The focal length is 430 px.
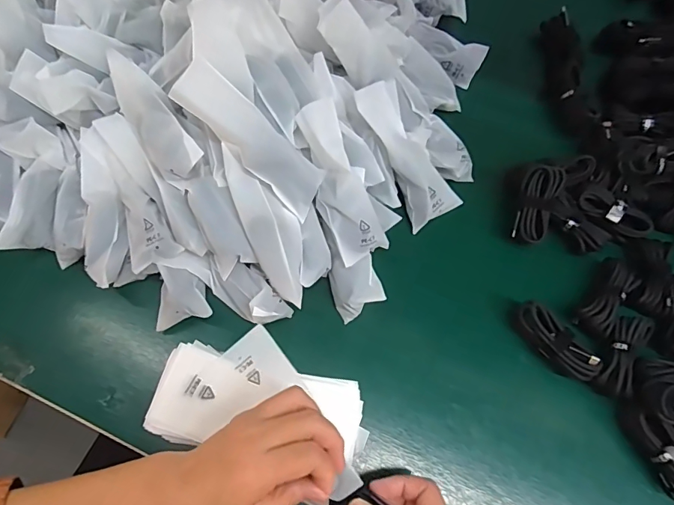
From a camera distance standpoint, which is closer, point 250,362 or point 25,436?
point 250,362

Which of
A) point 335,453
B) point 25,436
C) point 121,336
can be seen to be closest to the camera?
point 335,453

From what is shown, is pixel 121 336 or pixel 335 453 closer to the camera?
pixel 335 453

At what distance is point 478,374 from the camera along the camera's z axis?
0.412 metres

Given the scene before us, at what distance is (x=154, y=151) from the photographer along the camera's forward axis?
38.0 cm

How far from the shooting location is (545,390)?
40.3 cm

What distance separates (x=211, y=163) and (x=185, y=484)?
263 mm

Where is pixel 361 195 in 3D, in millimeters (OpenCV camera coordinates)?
(20, -51, 397)

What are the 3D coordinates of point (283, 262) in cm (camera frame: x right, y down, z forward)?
(-4.9, 0.9, 38.3)

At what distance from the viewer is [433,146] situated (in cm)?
46.3

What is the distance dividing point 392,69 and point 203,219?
0.234 m

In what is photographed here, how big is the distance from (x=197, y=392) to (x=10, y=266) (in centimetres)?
23.8

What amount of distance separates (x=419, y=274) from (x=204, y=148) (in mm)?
242

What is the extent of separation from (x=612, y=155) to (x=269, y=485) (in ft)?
1.470

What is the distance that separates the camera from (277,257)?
38.3 centimetres

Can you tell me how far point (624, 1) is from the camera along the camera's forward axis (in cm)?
60.6

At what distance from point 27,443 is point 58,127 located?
36.04 inches

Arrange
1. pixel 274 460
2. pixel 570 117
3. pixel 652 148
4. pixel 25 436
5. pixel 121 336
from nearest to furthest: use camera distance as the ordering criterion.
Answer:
pixel 274 460, pixel 121 336, pixel 652 148, pixel 570 117, pixel 25 436

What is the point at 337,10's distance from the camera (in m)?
0.388

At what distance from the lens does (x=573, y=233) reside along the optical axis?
44.4cm

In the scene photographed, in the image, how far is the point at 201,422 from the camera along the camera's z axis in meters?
0.363

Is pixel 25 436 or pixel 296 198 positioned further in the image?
pixel 25 436

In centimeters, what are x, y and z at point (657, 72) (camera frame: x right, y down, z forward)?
(35.3, -19.9, 51.9)
